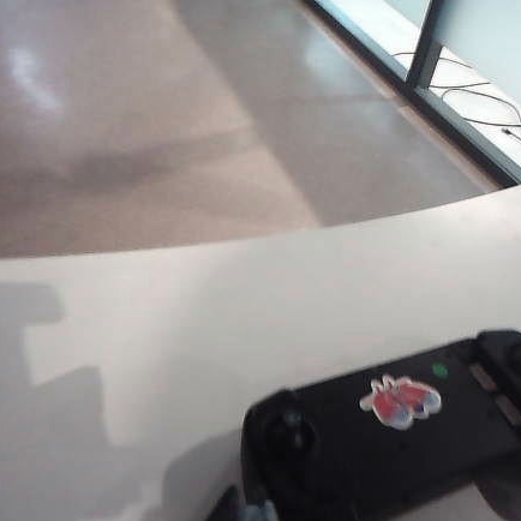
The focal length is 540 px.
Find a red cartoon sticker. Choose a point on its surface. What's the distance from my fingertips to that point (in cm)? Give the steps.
Where the fingertips would meet: at (242, 507), depth ≈ 9.5 cm
Red cartoon sticker: at (401, 401), depth ≈ 32.3 cm
Forward = object depth - fingertip depth = 32.3 - 9.5 = 22.8 cm
Right of the fingertips ≈ 7.2 cm
Down from the fingertips ≈ 2.9 cm
Total distance = sqrt(forward^2 + right^2 + down^2) = sqrt(22.8^2 + 7.2^2 + 2.9^2) = 24.1 cm
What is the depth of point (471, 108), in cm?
213.4
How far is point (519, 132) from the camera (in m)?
1.967
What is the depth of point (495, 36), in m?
1.773
